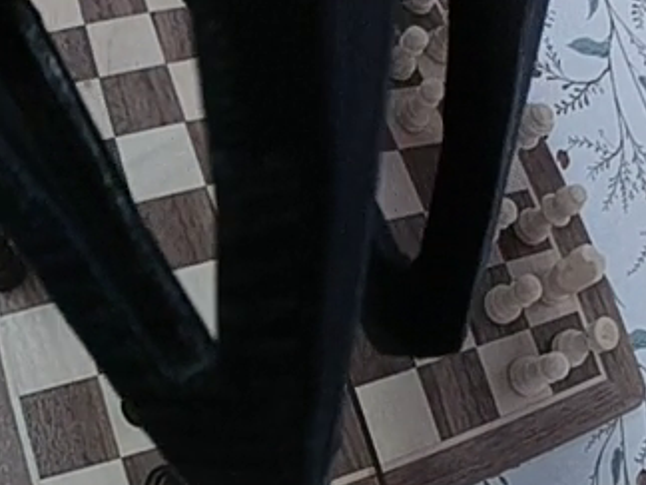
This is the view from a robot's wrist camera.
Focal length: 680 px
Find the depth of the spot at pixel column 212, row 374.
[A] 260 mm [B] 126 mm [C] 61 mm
C
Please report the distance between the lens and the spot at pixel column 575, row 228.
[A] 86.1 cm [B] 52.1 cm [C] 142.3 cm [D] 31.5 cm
D
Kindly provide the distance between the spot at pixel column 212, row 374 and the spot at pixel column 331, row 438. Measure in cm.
1.3 cm
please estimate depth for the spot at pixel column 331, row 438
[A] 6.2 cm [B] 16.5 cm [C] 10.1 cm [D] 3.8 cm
A
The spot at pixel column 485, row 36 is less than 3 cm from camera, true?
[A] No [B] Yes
A
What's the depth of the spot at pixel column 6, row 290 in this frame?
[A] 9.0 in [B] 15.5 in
A
